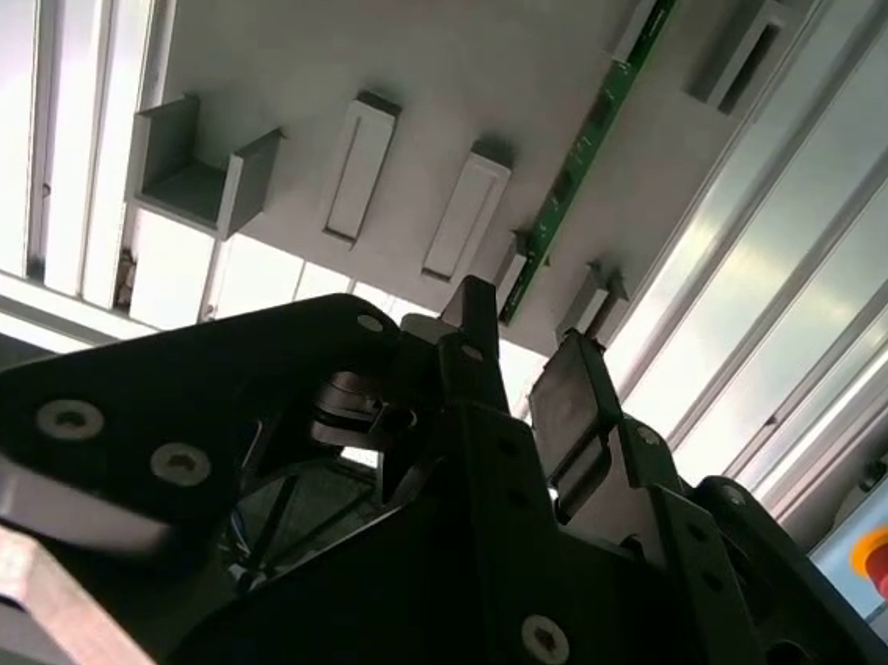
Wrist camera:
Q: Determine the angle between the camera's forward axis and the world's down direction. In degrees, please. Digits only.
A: 29
